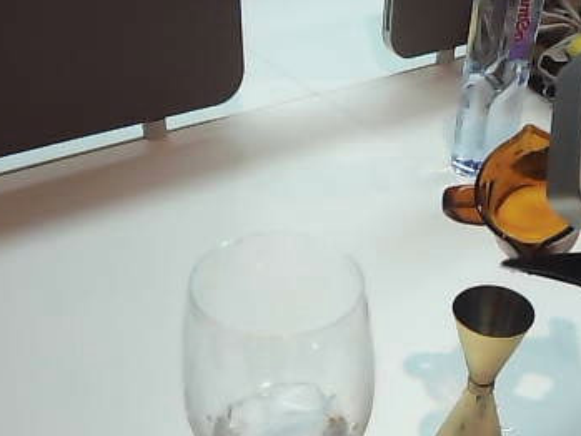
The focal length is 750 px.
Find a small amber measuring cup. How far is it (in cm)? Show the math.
Position in the image: (503, 200)
Edges: (491, 154), (519, 255)
Span in the image = √((519 - 491)² + (255 - 154)²) = 105 px
True span ≈ 5.6 cm
Depth = focal length × true span / span in the image = 750 × 5.6 / 105 = 40.0 cm
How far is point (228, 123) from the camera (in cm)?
80.8
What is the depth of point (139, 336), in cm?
54.4
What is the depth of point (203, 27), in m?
0.726
